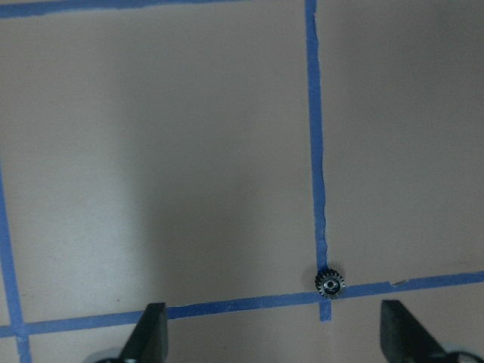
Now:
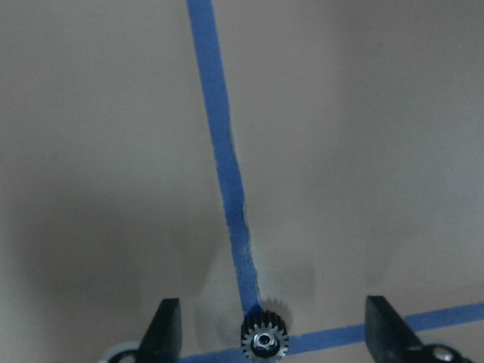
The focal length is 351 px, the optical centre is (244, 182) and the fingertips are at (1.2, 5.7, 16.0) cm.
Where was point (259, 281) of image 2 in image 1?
[328, 251]
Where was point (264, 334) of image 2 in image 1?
[330, 281]
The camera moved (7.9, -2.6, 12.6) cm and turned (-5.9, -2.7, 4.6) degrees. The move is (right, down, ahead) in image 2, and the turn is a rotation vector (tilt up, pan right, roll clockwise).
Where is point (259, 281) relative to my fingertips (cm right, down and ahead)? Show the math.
In image 1: (328, 251)
Lens distortion: small
With the camera's turn undone = (328, 251) rotated by (5.9, 2.7, -4.6) degrees = (348, 207)
Parallax in x = 348 - 259 = 89 px
Pixels from centre = 348 - 244 = 104 px
Depth = (focal length * move right - pixels from centre * move ahead) / parallax = (351 * 7.9 - 104 * 12.6) / 89 = (2772.9 - 1310.4) / 89 = 1462.5 / 89 = 16.4 cm
Right of the camera = (x - centre x) * depth / focal length = (259 - 244) * 16.4 / 351 = 0.7 cm
Down from the camera = (y - centre y) * depth / focal length = (281 - 182) * 16.4 / 351 = 4.6 cm
Offset = (right, down, depth) - fingertips = (0.7, 4.6, 16.4) - (1.2, 5.7, 16.0) = (-0.5, -1.1, 0.4) cm
If I closed now, would that point be between the fingertips? maybe
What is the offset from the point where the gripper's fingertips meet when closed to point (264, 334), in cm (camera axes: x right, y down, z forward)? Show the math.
In image 1: (330, 281)
Lens distortion: small
With the camera's turn undone = (330, 281) rotated by (5.9, 2.7, -4.6) degrees = (352, 236)
Parallax in y = 236 - 334 = -98 px
Pixels from centre = 236 - 182 = 54 px
Depth = (focal length * move down - pixels from centre * move ahead) / parallax = (351 * (-2.6) - 54 * 12.6) / (-98) = (-912.6 - 680.4) / (-98) = -1593 / (-98) = 16.3 cm
Right of the camera = (x - centre x) * depth / focal length = (264 - 244) * 16.3 / 351 = 0.9 cm
Down from the camera = (y - centre y) * depth / focal length = (334 - 182) * 16.3 / 351 = 7.1 cm
Offset = (right, down, depth) - fingertips = (0.9, 7.1, 16.3) - (1.2, 5.7, 16.0) = (-0.3, 1.4, 0.3) cm
If I closed now, would that point be between the fingertips? maybe
